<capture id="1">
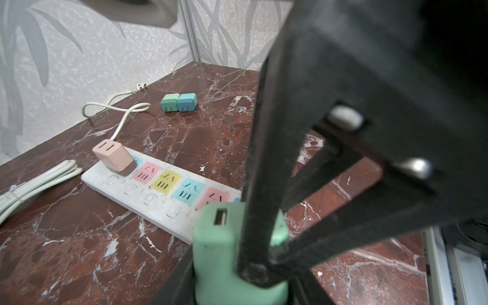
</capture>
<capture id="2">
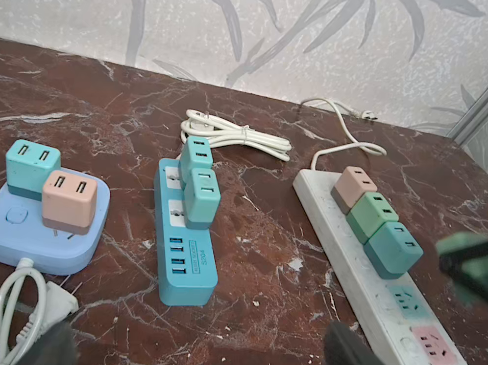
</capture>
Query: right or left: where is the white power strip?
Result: right
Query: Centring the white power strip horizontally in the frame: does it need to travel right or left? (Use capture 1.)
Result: right
